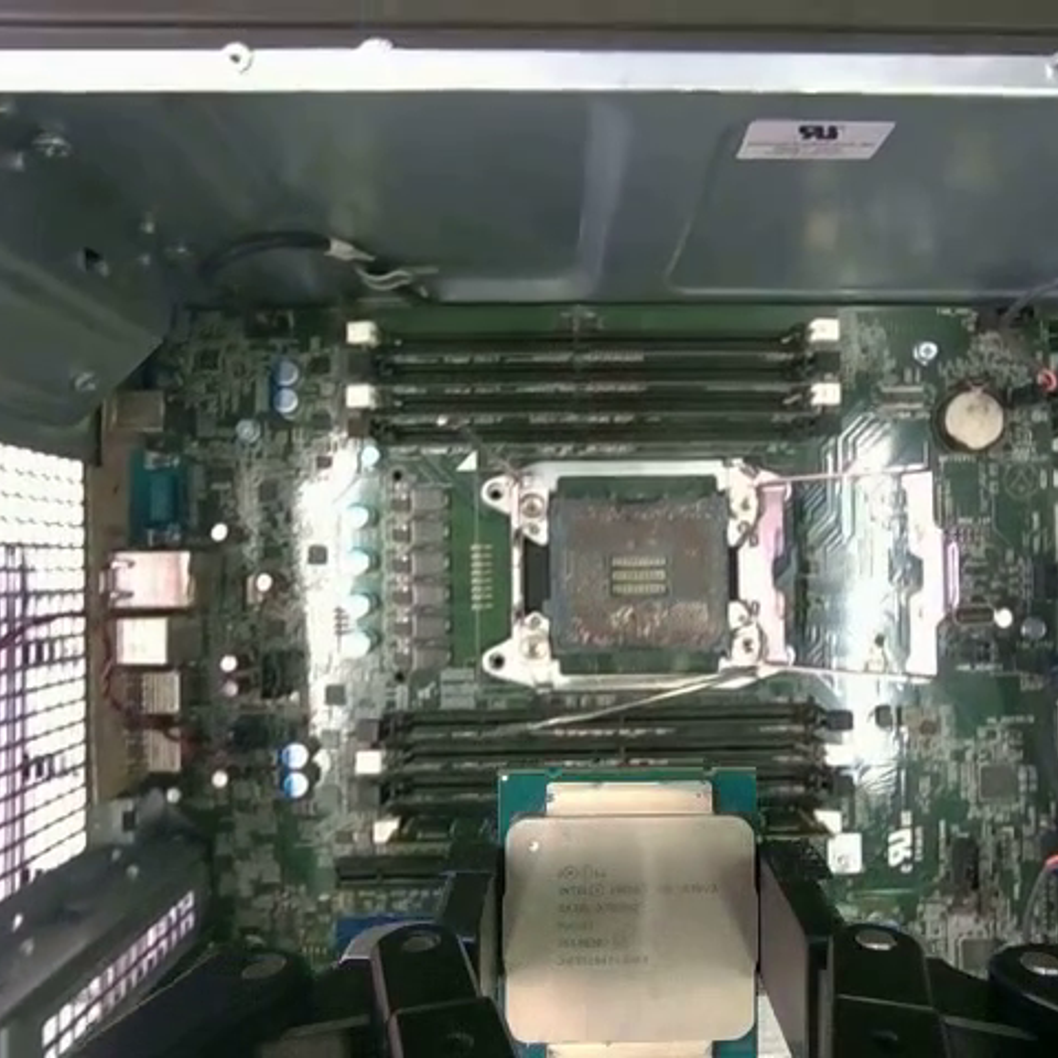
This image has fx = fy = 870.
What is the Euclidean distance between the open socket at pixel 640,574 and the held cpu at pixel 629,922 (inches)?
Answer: Approx. 6.2 inches.
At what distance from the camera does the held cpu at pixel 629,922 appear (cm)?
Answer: Approx. 14.4 centimeters.
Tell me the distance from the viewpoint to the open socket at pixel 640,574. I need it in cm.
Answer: Approx. 29.1 centimeters.
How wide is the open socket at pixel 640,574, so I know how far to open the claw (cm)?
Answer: Approx. 8.6 centimeters.
